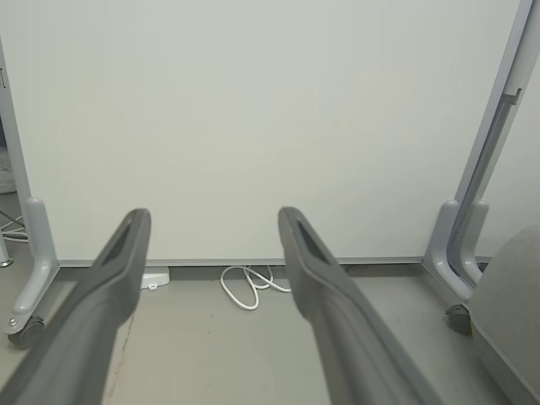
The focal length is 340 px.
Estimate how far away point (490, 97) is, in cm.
70.8
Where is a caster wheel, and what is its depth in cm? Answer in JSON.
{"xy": [21, 337], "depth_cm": 66.6}
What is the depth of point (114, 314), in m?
0.081
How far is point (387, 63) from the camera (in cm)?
66.7
